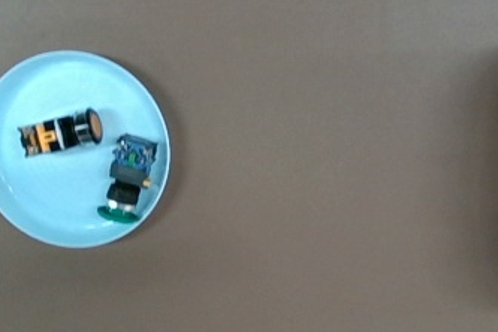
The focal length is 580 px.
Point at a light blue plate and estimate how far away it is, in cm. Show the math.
Pixel: (47, 195)
Edge pixels: (72, 51), (72, 247)
Size in pixels = 247 - 51 = 196 px
True size ≈ 18.6 cm
Distance = focal length * true size / size in pixels = 580 * 18.6 / 196 = 55.0 cm
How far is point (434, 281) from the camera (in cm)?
56.0
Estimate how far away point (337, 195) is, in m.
0.55
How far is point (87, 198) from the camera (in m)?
0.56
